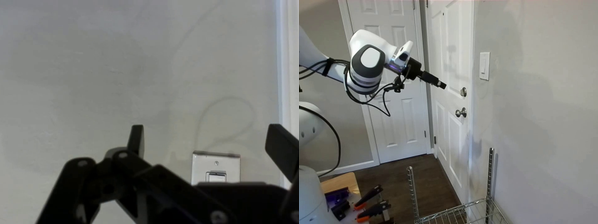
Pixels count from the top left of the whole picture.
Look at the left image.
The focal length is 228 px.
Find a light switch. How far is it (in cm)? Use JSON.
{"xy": [201, 167], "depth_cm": 38.1}
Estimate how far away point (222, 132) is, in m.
0.398
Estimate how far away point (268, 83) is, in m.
0.416
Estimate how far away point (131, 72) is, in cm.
42.1
